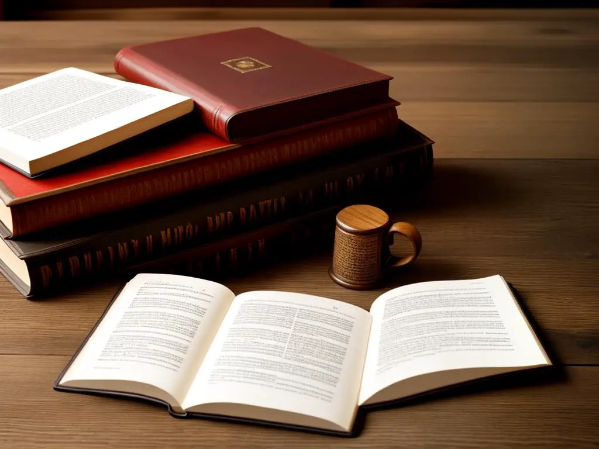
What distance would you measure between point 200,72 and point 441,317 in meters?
0.56

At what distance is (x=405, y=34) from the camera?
1.94 meters

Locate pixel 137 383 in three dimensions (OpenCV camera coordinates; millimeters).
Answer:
(-171, 168, 760)

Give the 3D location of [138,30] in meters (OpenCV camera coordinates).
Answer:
(-0.44, -0.53, 1.96)

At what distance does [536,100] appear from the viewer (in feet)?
5.10

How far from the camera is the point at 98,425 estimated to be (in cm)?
74

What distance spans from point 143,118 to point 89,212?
15 cm

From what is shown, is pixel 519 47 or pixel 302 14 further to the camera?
pixel 302 14

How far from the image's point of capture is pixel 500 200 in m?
1.19

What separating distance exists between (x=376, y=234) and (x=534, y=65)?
1.02 meters

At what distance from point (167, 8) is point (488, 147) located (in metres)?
1.82

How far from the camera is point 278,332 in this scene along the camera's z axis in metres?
0.83

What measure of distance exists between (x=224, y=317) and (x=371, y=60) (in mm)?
1044

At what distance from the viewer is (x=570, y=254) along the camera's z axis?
1.05 meters

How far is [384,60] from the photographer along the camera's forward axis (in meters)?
1.75

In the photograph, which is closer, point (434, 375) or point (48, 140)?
point (434, 375)

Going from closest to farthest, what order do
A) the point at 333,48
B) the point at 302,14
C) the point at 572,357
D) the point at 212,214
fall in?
the point at 572,357
the point at 212,214
the point at 333,48
the point at 302,14

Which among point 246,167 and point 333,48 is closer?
point 246,167

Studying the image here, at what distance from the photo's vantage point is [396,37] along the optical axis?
6.30 ft

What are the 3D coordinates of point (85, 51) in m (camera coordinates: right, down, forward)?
(-0.53, -0.43, 1.79)

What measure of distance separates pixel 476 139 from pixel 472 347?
67 centimetres

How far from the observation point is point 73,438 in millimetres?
721

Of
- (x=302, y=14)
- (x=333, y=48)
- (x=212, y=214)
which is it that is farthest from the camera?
(x=302, y=14)
